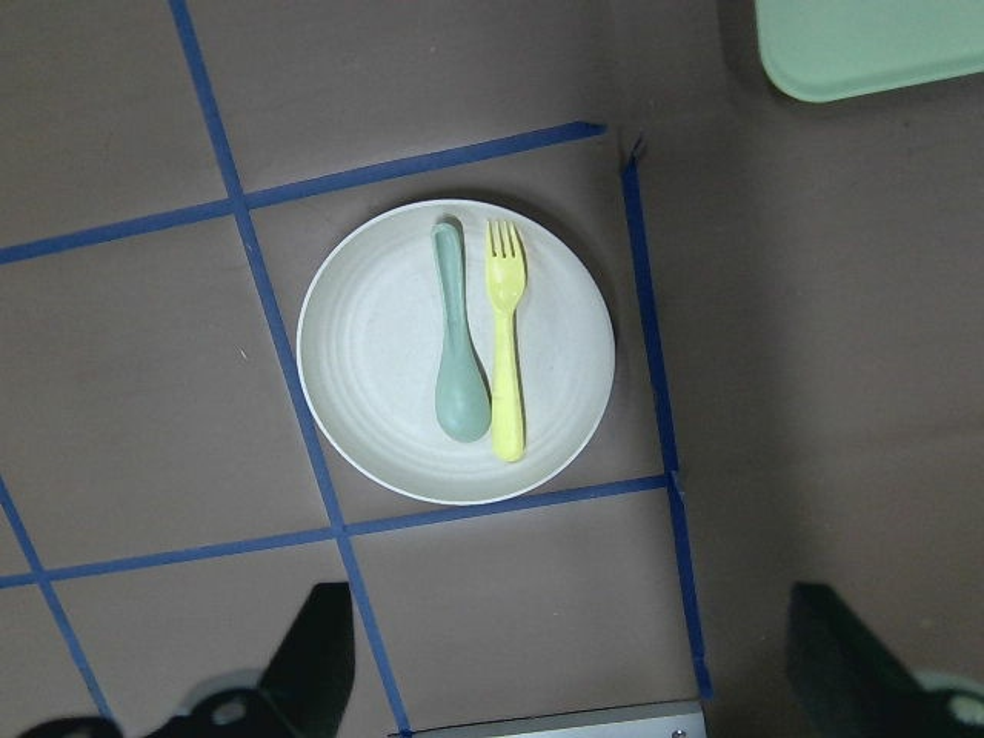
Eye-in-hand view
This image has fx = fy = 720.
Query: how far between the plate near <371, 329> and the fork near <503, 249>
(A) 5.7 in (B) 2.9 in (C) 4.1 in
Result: (C)
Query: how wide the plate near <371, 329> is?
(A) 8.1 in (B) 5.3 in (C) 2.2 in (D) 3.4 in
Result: (A)
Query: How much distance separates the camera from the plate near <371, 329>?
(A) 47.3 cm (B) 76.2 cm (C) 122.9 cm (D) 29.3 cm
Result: (A)
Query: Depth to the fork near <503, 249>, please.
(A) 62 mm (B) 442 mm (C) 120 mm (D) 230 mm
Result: (B)
